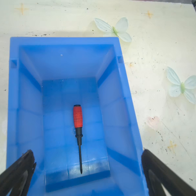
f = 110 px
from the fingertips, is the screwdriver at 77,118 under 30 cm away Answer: Yes.
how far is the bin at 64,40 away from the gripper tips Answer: 5.5 in.
